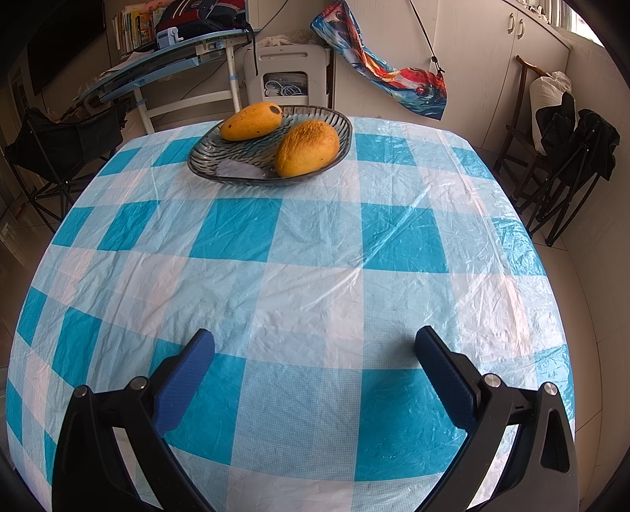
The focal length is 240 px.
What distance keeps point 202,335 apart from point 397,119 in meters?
1.160

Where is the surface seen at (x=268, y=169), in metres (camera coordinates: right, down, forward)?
(-0.037, -0.077, 0.184)

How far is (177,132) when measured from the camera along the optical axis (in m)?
0.247

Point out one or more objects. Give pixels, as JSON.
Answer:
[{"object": "dark glass dish", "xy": [236, 165]}]

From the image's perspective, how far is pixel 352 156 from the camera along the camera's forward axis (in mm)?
199

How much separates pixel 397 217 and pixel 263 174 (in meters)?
0.107

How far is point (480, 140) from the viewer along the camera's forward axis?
89.9 centimetres

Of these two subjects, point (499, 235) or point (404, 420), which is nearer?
point (404, 420)

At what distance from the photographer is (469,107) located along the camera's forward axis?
2.548ft

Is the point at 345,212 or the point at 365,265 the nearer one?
the point at 365,265

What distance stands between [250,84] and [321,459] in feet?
3.842

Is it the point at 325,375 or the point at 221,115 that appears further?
the point at 221,115

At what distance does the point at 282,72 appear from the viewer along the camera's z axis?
2.556 feet

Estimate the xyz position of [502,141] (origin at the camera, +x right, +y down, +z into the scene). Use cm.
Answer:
(97.6, -64.3, 85.4)

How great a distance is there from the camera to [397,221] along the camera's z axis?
15.4 centimetres

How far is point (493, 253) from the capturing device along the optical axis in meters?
0.137

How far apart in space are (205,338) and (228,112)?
1.395 m

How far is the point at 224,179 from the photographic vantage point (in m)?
0.158
